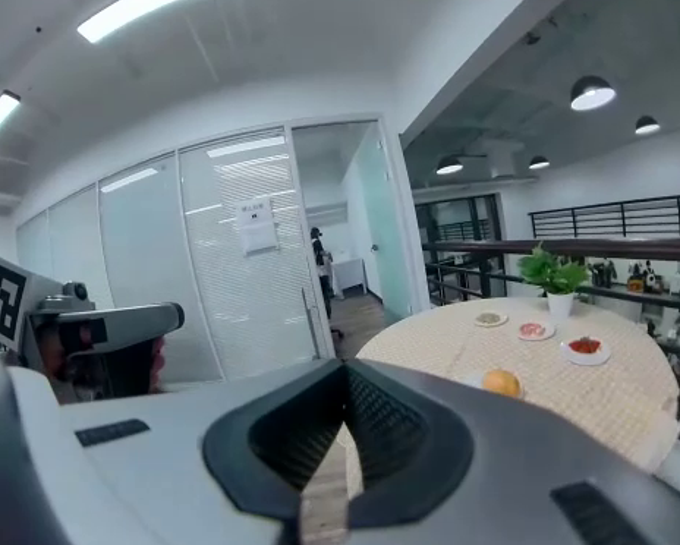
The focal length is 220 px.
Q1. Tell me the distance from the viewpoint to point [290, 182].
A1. roughly 6.3 ft

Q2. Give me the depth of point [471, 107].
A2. roughly 10.9 ft

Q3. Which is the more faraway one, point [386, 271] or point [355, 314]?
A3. point [355, 314]

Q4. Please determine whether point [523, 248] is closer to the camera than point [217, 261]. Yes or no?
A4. yes

